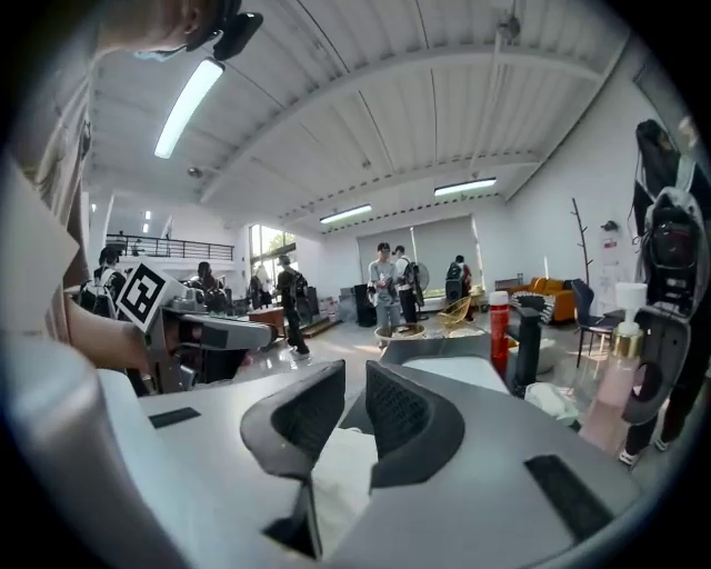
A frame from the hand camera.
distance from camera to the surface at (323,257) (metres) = 5.46
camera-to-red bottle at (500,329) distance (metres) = 0.42
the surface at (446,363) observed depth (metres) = 0.51
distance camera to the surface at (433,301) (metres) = 4.18
